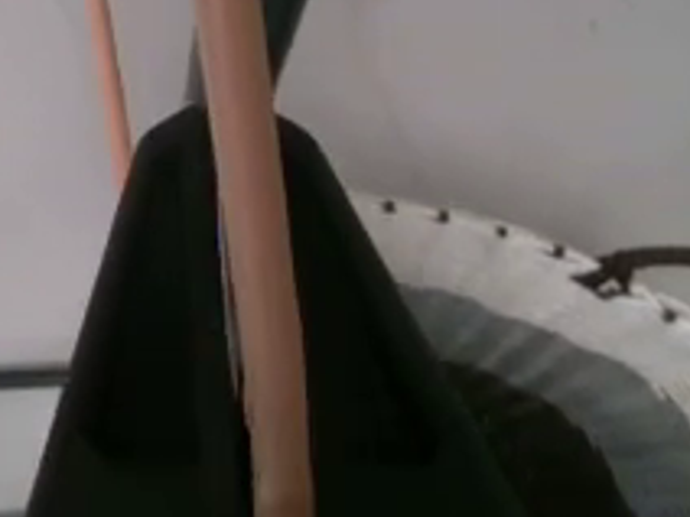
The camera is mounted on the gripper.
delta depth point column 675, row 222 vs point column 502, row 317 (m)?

0.40

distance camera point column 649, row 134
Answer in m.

1.25

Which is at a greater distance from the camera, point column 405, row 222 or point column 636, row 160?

point column 636, row 160

